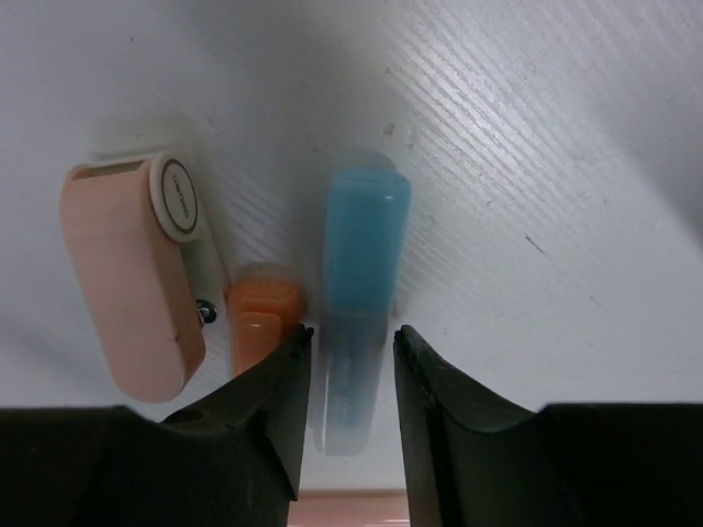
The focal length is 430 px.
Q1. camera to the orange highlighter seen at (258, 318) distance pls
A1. 14.0 cm.

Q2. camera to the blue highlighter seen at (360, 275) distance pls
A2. 13.6 cm.

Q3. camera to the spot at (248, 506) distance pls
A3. 6.6 cm.

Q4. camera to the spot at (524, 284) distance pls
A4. 14.9 cm.

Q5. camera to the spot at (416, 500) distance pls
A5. 10.3 cm.

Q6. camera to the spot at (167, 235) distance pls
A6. 11.3 cm.

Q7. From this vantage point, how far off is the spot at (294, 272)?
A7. 14.5 cm.

